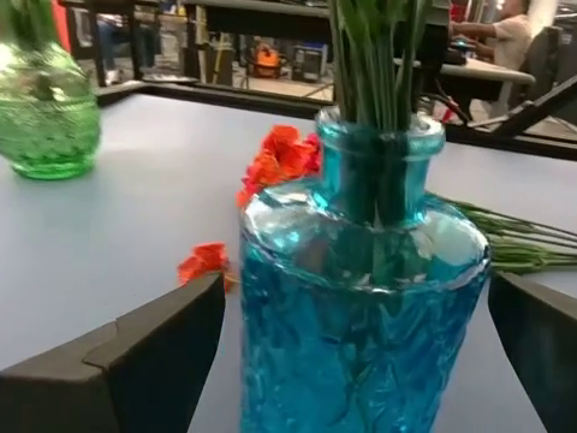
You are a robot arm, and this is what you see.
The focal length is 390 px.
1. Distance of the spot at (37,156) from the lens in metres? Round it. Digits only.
0.30
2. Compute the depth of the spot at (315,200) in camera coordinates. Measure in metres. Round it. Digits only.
0.10
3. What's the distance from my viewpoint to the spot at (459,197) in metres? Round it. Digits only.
0.33
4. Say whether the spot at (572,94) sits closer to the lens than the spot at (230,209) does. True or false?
False.
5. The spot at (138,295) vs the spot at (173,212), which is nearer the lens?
spot at (138,295)
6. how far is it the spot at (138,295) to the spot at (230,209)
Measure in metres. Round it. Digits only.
0.10
